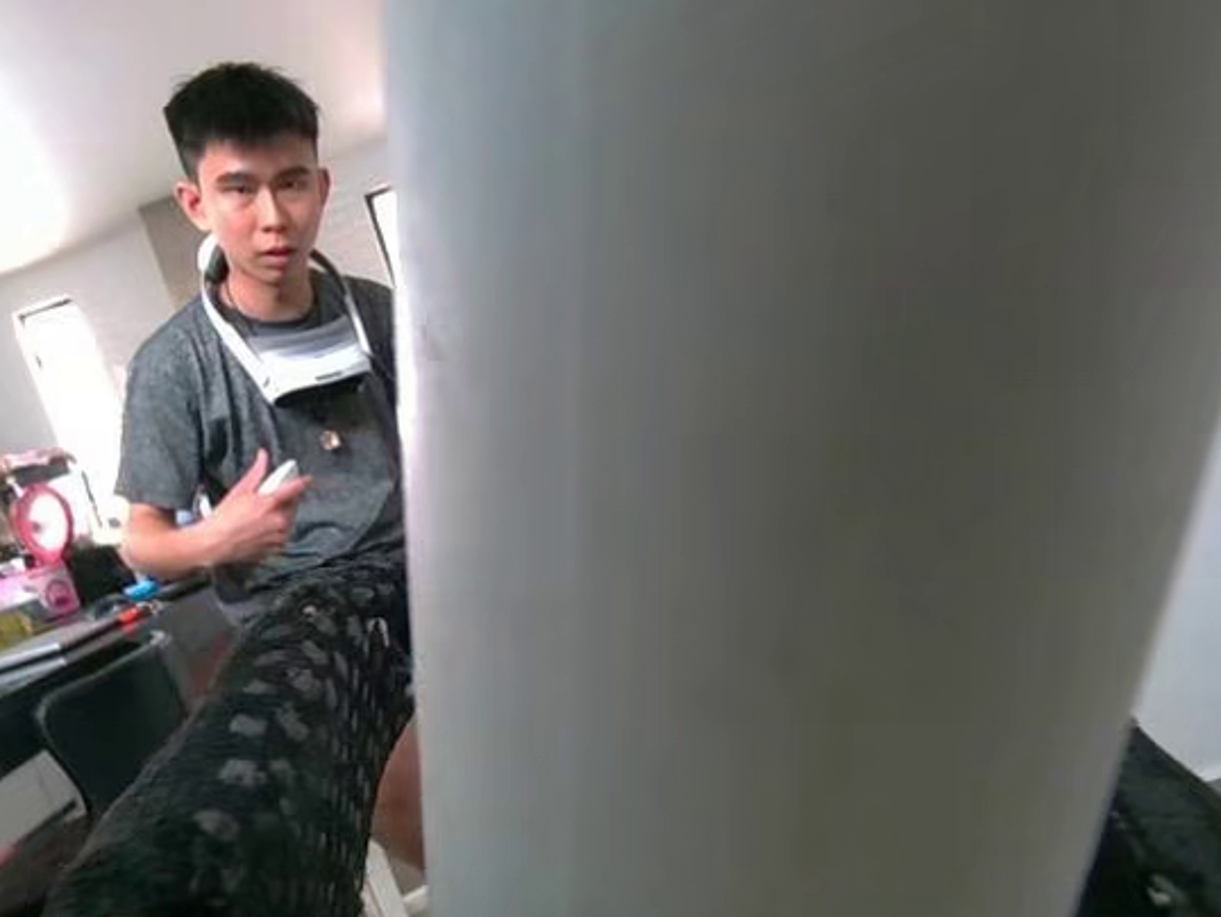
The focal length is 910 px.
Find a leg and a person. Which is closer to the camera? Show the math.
Leg: at (809, 543), depth ≈ 4.8 cm
Person: at (262, 384), depth ≈ 118.8 cm
Comparison: 4.8 < 118.8
Answer: leg
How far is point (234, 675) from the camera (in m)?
0.071
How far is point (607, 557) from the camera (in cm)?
5.1
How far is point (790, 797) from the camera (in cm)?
5.3
